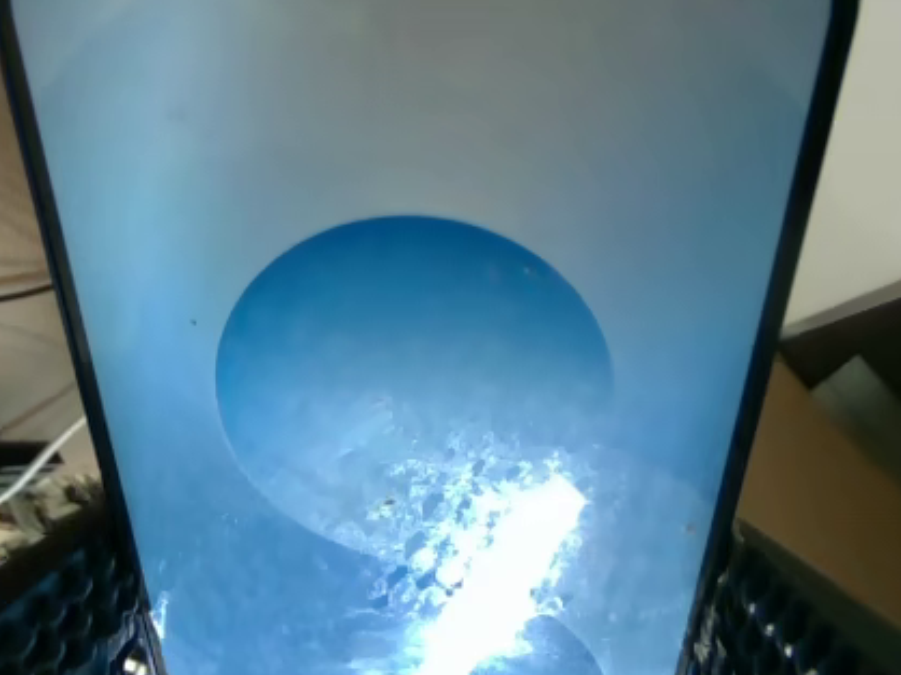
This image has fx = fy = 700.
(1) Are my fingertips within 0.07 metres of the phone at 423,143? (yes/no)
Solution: yes
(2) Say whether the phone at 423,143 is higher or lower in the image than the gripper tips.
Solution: higher
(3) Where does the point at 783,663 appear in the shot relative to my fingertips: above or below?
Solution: below
